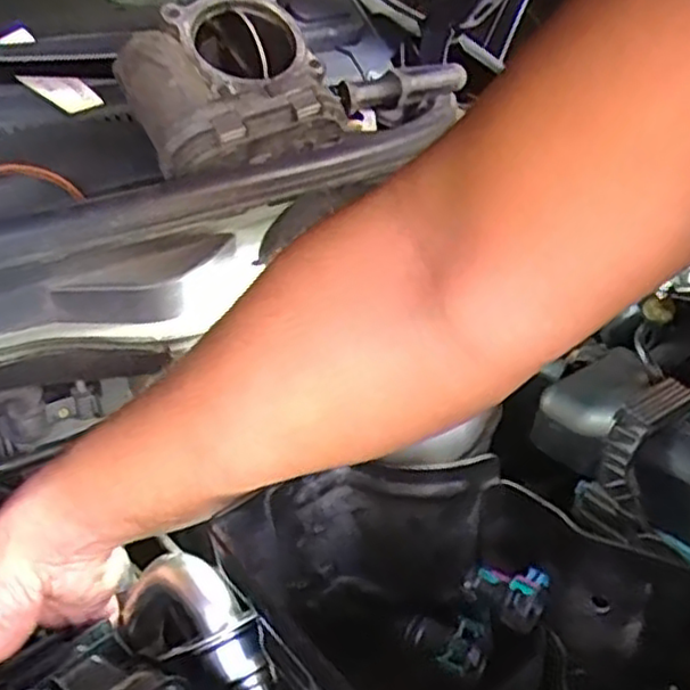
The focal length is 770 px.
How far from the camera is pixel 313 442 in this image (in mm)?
307

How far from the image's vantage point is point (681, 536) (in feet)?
1.144

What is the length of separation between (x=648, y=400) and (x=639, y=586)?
0.091 metres

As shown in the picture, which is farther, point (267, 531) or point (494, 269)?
point (267, 531)

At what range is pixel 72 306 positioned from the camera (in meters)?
0.398

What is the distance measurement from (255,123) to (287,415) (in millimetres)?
171

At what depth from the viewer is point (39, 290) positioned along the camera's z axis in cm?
38.6

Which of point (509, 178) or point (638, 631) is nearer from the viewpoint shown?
point (509, 178)

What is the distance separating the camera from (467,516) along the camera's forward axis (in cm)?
35.5

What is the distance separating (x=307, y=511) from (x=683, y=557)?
0.170 m

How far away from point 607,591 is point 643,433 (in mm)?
73

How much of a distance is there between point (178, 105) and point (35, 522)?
0.219 meters

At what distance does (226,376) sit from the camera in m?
0.313

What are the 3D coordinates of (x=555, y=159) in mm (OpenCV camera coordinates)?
(64, -57, 234)

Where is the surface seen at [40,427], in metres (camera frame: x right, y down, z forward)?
(-0.213, 0.058, 0.536)

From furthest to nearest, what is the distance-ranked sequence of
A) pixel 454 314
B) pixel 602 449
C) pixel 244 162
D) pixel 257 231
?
pixel 257 231 > pixel 244 162 > pixel 602 449 > pixel 454 314

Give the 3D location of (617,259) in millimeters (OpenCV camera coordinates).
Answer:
(86, -27, 244)

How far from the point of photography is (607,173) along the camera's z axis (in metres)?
0.229

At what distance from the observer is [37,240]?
340mm

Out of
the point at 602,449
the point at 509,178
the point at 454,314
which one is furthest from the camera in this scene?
the point at 602,449

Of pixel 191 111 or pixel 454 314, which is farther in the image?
pixel 191 111

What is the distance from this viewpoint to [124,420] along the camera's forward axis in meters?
0.354

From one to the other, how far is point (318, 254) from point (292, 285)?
0.053 ft
